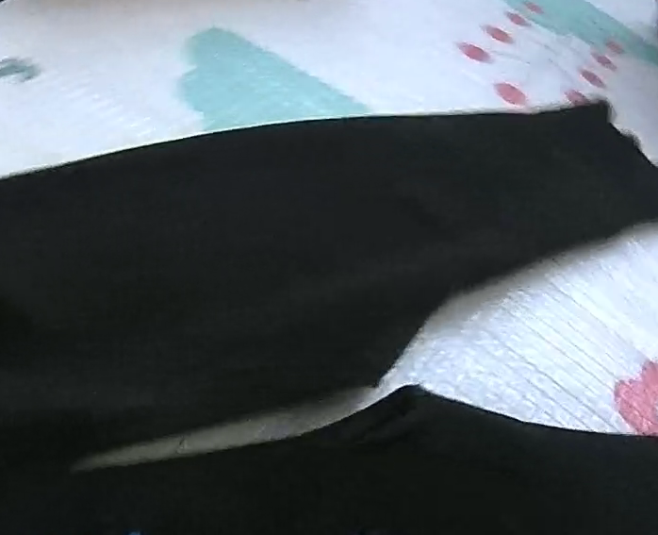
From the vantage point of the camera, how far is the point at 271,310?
24.3 cm

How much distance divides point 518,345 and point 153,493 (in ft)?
0.528

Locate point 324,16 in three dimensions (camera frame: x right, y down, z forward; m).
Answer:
(0.000, -0.161, 0.430)

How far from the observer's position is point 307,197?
0.949 feet

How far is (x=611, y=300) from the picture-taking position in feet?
1.051

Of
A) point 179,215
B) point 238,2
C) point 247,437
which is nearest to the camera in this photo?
point 247,437

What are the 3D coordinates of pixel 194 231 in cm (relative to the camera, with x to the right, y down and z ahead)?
(-5.0, -1.4, 25.9)

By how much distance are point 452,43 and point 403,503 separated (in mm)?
341

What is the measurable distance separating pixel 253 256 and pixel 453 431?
0.096m

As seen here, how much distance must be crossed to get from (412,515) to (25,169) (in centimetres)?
20.4

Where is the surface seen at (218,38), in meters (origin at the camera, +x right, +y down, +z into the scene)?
(-0.059, -0.131, 0.379)

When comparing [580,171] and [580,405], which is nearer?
[580,405]

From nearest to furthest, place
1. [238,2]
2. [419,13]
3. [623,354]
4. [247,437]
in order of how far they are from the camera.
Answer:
[247,437], [623,354], [238,2], [419,13]

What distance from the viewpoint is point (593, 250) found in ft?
1.121

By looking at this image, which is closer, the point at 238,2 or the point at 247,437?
the point at 247,437

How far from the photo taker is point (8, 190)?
24.4 centimetres

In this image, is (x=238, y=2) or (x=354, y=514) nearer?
(x=354, y=514)

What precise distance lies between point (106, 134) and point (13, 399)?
0.147 m

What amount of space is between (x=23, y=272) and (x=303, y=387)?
0.102 metres

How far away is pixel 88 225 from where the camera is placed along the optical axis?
245 millimetres

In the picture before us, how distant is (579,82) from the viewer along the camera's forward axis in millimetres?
482

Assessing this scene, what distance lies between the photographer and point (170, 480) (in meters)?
0.192

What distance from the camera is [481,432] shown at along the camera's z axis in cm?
23.2
